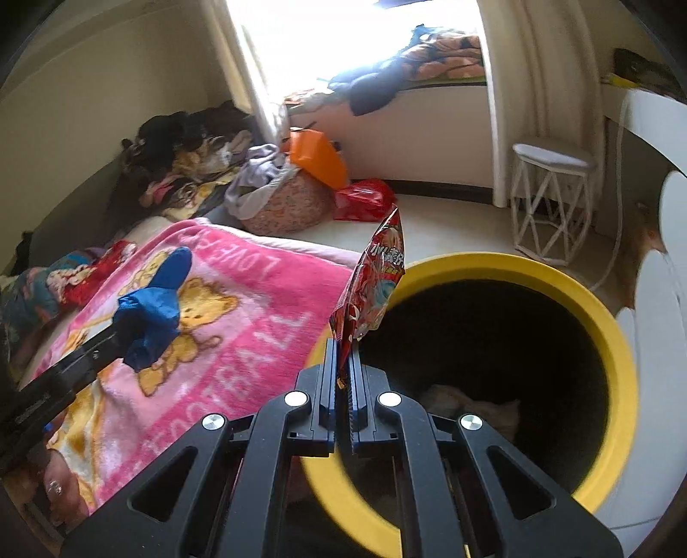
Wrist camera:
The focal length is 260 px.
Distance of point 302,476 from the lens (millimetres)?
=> Roughly 187 millimetres from the viewpoint.
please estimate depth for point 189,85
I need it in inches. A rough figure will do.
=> Around 67 inches.
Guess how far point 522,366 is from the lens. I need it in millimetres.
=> Somewhere near 243 millimetres.
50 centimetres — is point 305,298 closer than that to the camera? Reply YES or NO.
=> YES
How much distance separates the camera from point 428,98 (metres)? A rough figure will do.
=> 1.01 metres.
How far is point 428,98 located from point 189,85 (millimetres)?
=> I'd say 2281 millimetres.
